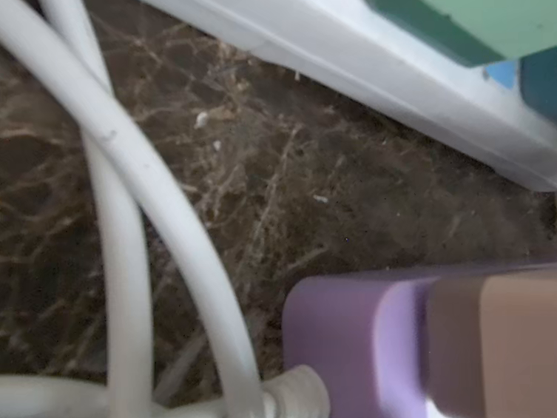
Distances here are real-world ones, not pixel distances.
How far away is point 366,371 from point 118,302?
48mm

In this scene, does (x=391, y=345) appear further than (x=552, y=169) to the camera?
No

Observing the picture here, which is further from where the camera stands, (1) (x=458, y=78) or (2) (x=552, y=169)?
(2) (x=552, y=169)

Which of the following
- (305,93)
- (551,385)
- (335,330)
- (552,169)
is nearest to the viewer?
(551,385)

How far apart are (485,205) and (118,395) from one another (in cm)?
13.8

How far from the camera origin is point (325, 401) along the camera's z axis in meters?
0.104

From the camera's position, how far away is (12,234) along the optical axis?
0.297 ft

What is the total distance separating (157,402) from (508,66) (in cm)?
11.9

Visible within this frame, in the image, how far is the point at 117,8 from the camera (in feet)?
0.340

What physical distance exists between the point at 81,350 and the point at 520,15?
10.3 cm

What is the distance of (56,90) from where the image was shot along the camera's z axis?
0.266ft

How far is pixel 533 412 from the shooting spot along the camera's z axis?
0.083m

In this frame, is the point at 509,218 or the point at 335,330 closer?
the point at 335,330

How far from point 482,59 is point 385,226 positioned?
0.051 metres

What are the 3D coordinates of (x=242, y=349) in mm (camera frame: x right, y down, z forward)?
(-6, 23, 90)

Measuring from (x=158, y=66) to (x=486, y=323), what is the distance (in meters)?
0.082

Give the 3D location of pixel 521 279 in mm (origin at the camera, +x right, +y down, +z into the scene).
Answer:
(45, 12, 88)

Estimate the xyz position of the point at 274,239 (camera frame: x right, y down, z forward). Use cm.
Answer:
(-0.1, 0.7, 12.1)

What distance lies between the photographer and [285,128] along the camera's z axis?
125 millimetres

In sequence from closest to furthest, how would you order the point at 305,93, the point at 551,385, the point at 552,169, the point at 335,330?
1. the point at 551,385
2. the point at 335,330
3. the point at 305,93
4. the point at 552,169

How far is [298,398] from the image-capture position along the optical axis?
0.338ft

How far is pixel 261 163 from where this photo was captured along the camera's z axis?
0.396 ft

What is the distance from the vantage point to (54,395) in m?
0.086
